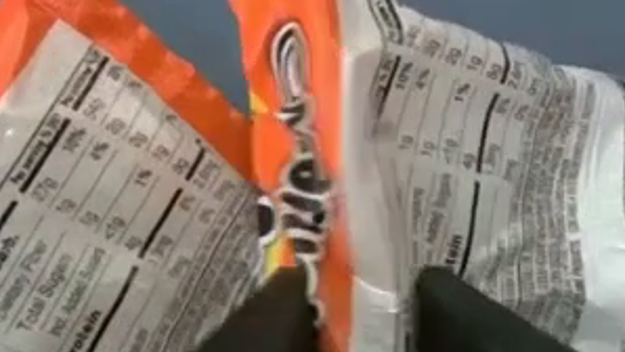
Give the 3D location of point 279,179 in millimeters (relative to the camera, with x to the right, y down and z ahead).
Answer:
(-5, 0, 102)

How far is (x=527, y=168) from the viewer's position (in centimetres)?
11.4

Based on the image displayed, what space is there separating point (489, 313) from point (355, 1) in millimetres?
49

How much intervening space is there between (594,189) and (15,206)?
95 millimetres

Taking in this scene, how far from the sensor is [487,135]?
0.367ft

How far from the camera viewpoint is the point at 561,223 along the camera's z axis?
11.5cm

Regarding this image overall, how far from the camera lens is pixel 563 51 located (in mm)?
168

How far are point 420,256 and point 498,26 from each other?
8.8 cm

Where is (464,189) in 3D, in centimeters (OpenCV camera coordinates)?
(2.4, 0.2, 10.9)

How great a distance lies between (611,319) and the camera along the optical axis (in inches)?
4.45

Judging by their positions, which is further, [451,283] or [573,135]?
[573,135]

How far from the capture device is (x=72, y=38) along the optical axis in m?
0.11

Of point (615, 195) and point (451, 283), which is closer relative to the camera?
point (451, 283)

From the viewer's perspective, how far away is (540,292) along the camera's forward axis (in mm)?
110

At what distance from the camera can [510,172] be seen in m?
0.11

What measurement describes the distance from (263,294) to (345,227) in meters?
0.01

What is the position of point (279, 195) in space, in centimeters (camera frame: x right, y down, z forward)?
(-0.5, 0.3, 10.1)

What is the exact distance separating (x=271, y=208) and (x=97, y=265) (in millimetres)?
28

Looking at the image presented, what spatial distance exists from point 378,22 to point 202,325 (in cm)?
5.6

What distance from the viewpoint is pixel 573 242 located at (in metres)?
0.12
